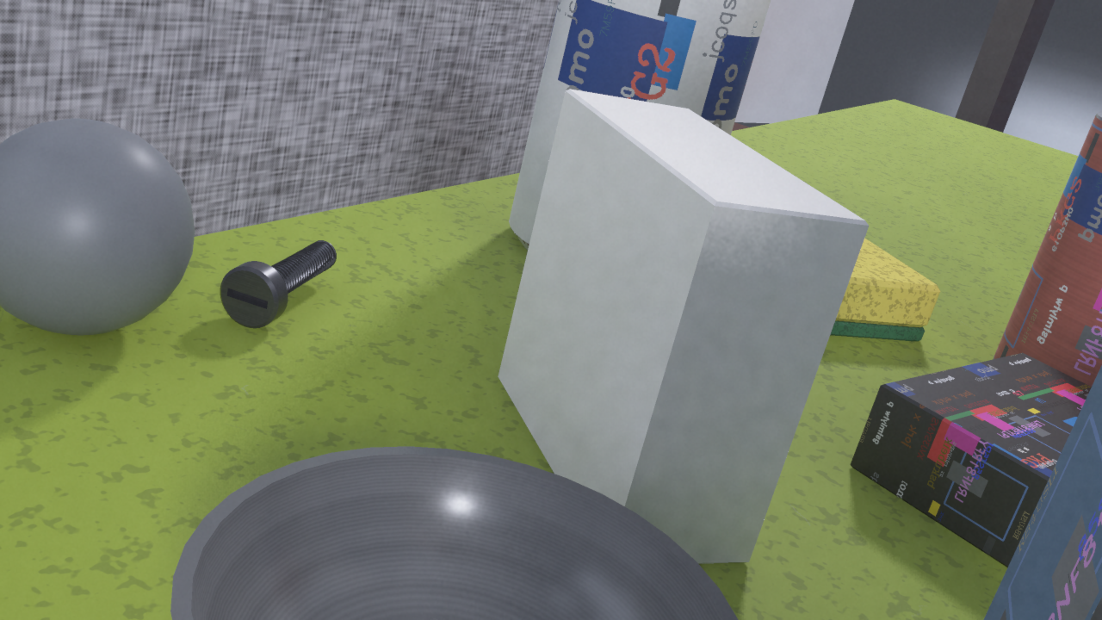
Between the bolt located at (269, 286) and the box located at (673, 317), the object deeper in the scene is the bolt.
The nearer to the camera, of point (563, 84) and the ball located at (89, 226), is the ball located at (89, 226).
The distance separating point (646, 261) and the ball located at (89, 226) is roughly 13.5 centimetres.
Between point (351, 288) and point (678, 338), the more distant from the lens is point (351, 288).
